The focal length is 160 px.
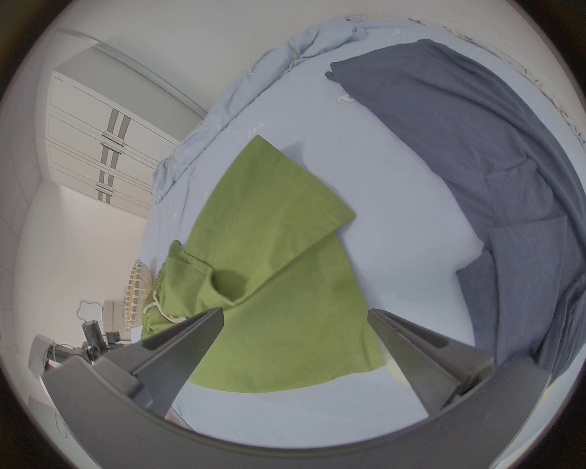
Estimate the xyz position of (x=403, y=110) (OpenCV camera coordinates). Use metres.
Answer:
(0.139, -0.156, 0.140)

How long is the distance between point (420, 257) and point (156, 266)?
27.77 inches

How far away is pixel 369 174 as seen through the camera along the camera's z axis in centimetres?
15.3

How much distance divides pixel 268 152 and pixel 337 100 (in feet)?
0.525

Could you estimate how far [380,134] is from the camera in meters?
0.158

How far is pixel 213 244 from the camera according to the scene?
0.783 ft

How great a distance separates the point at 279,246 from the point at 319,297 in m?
0.064

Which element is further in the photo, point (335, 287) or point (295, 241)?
point (295, 241)

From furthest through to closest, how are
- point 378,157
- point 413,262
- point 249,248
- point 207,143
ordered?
point 207,143 > point 249,248 > point 378,157 > point 413,262

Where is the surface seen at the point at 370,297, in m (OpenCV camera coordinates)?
(0.066, 0.052, 0.119)

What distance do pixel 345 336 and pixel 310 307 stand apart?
40 millimetres

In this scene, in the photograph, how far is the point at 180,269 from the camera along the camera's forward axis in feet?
0.761

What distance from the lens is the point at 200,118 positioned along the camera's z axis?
1.196m

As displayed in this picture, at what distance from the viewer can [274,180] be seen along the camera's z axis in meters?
0.218

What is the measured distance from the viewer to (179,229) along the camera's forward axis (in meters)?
0.406

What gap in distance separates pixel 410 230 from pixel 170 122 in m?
1.615

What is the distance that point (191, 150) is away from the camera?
58.4 centimetres

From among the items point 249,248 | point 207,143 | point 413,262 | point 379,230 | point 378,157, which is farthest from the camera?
point 207,143

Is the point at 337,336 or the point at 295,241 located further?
the point at 295,241

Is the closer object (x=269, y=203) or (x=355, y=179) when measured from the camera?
(x=355, y=179)

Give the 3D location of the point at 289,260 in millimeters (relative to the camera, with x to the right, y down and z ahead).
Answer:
(-3, 25, 152)

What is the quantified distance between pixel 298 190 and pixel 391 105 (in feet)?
0.574

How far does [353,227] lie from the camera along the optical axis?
14.7 centimetres
